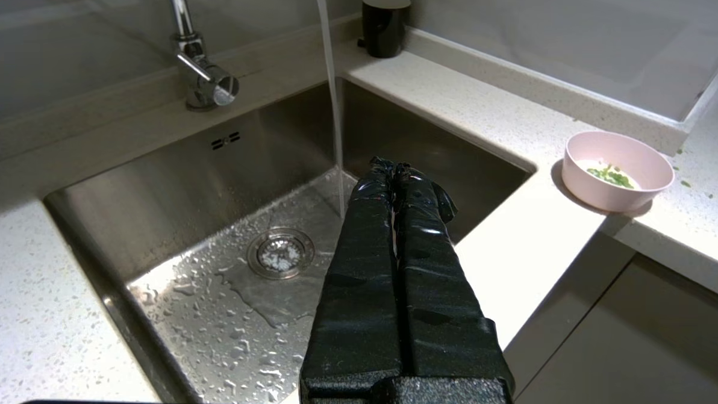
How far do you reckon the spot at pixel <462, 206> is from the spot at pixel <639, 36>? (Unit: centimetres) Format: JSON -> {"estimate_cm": 33.2}
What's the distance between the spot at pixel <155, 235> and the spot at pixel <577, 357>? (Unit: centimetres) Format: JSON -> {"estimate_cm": 71.8}
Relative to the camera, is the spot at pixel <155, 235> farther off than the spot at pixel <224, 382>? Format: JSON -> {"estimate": true}
